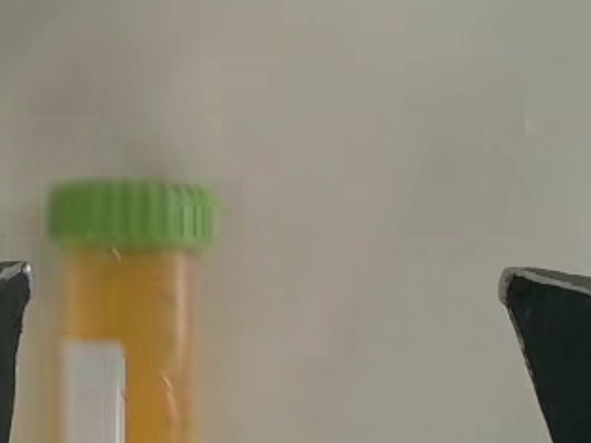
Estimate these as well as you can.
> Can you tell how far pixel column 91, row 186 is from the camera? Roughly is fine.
Somewhere near 15 centimetres.
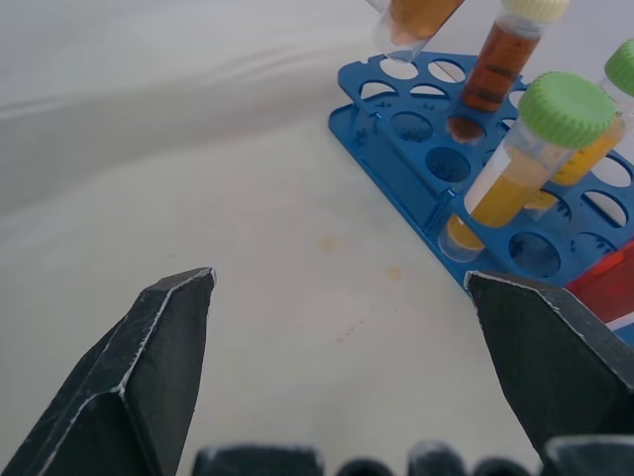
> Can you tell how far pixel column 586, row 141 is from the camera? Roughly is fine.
Somewhere near 15 centimetres.
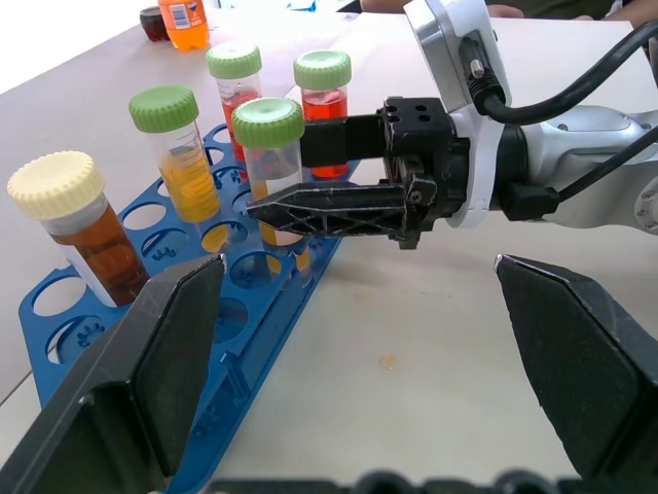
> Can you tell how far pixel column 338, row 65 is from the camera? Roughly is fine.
Somewhere near 24 centimetres.
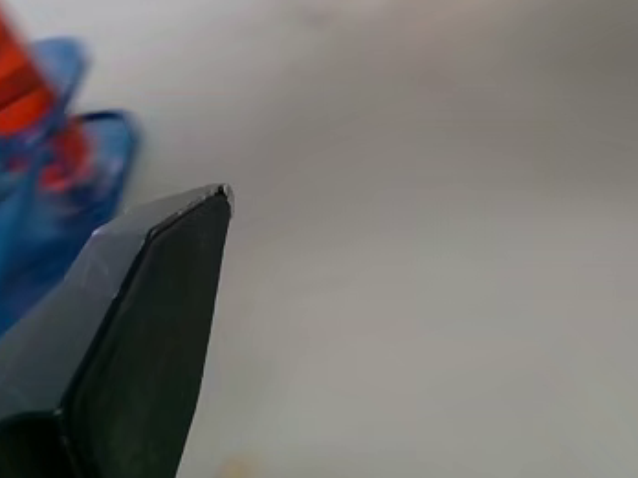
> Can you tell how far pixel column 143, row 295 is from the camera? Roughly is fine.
Somewhere near 7 centimetres.
